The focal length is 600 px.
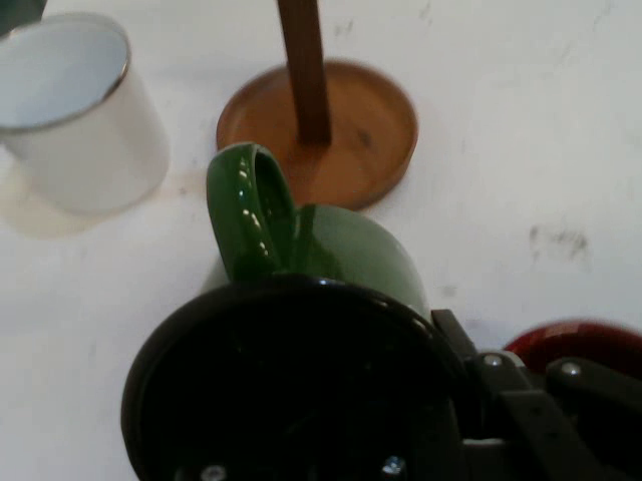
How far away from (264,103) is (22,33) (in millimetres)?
168

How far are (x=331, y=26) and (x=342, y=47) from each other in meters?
0.03

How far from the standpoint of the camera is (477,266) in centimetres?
38.0

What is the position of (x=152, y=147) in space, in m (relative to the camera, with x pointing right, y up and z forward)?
(-0.118, 0.065, 0.426)

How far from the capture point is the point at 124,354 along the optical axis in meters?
0.38

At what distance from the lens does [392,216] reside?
1.342 feet

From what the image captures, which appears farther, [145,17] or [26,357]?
[145,17]

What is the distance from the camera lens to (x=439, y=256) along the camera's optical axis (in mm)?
388

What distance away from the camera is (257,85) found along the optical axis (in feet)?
1.57

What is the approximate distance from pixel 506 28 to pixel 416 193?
19.1 centimetres

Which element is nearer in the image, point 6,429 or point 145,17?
point 6,429

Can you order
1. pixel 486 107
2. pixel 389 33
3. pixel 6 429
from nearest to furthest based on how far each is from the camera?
pixel 6 429
pixel 486 107
pixel 389 33

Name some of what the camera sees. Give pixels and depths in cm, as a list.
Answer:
- red mug (582,346): 25.4 cm
- white mug (75,111): 35.4 cm

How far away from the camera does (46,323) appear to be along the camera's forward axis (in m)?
0.40

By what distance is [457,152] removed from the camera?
434 mm

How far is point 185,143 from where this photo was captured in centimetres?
47.6

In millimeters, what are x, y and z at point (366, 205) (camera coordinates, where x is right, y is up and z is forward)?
(30, 23, 408)

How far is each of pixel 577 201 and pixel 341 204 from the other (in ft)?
0.51
